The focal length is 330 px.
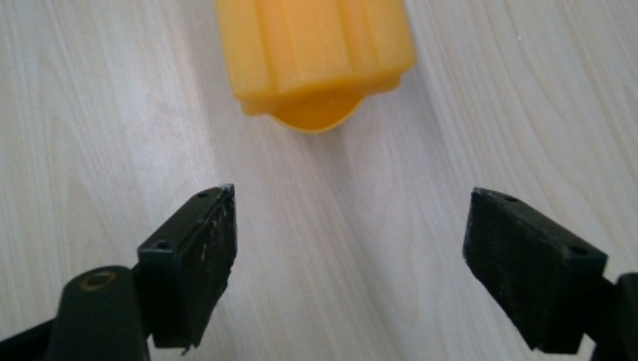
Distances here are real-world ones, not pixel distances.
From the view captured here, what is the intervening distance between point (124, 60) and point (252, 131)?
3.72 inches

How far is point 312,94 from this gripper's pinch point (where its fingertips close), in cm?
4.5

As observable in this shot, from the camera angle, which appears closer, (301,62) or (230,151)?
(301,62)

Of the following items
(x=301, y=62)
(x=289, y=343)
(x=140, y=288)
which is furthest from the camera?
(x=289, y=343)

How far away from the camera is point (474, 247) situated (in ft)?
0.310

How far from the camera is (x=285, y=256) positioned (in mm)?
199

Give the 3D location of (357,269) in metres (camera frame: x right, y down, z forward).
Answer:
(0.024, 0.055, 0.200)

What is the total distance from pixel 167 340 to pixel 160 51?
0.637 feet

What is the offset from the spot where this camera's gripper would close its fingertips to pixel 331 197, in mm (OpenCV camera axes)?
(-1, 4, 91)

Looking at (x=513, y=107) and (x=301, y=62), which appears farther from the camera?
(x=513, y=107)

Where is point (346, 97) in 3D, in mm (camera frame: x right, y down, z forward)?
(12, -36, 142)

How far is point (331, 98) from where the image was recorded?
139mm

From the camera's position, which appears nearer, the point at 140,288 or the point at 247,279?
the point at 140,288

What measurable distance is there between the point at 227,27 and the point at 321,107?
0.049 m

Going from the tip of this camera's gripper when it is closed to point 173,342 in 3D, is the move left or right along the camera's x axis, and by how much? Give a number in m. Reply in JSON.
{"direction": "left", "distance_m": 0.040}

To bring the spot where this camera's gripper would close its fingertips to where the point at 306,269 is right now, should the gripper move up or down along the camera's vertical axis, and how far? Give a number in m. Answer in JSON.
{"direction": "down", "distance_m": 0.048}

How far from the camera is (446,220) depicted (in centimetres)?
20.4

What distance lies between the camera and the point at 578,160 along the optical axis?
21.0cm

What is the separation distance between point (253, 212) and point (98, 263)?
9.8 centimetres

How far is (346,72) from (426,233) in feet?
0.402

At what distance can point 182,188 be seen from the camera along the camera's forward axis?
0.201 meters

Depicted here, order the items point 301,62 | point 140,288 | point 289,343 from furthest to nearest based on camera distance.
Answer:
point 289,343
point 301,62
point 140,288

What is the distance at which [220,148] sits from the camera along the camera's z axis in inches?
8.02

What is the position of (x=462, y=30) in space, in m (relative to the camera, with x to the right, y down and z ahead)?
(0.095, -0.098, 0.214)

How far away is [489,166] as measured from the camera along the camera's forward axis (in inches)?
8.17

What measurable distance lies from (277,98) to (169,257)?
8.0 cm

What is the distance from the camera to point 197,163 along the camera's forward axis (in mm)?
203
